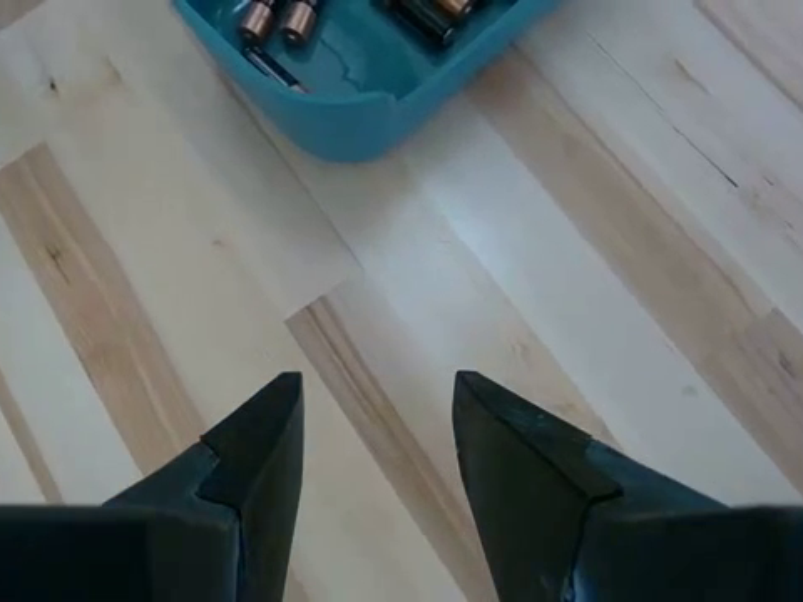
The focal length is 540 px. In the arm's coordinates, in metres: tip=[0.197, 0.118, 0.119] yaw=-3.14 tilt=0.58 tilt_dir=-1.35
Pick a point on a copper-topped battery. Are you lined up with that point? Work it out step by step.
Copper-topped battery: at (300, 32)
Spot straight below the gripper: (391, 412)
Error right in the picture ≈ -0.040 m
Error up in the picture ≈ 0.179 m
Picture right, in the arm's axes = (cos(yaw), sin(yaw)) = (cos(-3.14), sin(-3.14)) = (-1.000, -0.002)
Picture up, in the arm's axes = (-sin(yaw), cos(yaw)) = (0.002, -1.000)
Move = error right · picture right + error up · picture up = -0.040 · (-1.000, -0.002) + 0.179 · (0.002, -1.000) = (0.040, -0.179) m
Goal = tip + move = (0.197, 0.118) + (0.040, -0.179) = (0.237, -0.061) m
Length of the move = √(0.040² + (-0.179)²) = 0.183 m
Lined up (within 0.02 m)? 0.183 ≥ 0.02, so no
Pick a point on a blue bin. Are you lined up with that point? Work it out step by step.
Blue bin: at (377, 77)
Spot straight below the gripper: (391, 412)
Error right in the picture ≈ -0.004 m
Error up in the picture ≈ 0.157 m
Picture right, in the arm's axes = (cos(yaw), sin(yaw)) = (cos(-3.14), sin(-3.14)) = (-1.000, -0.002)
Picture up, in the arm's axes = (-sin(yaw), cos(yaw)) = (0.002, -1.000)
Move = error right · picture right + error up · picture up = -0.004 · (-1.000, -0.002) + 0.157 · (0.002, -1.000) = (0.004, -0.157) m
Goal = tip + move = (0.197, 0.118) + (0.004, -0.157) = (0.201, -0.039) m
Length of the move = √(0.004² + (-0.157)²) = 0.157 m
Lined up (within 0.02 m)? 0.157 ≥ 0.02, so no
